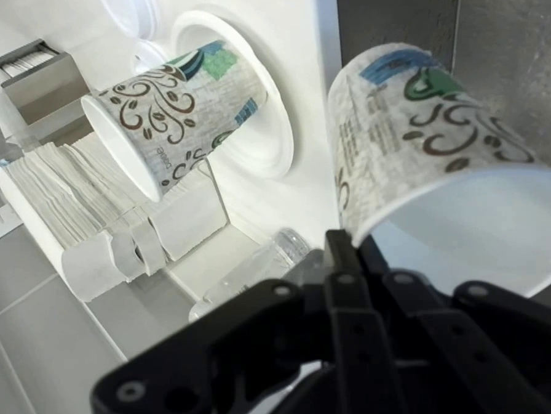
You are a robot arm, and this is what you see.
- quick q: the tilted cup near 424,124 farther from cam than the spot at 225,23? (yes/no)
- no
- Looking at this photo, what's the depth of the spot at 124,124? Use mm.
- 281 millimetres
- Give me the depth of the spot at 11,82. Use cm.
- 65.3 centimetres
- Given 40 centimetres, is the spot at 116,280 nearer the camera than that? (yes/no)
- no
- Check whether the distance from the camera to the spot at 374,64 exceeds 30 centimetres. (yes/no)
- no
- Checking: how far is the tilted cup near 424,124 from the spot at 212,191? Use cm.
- 40.2 centimetres
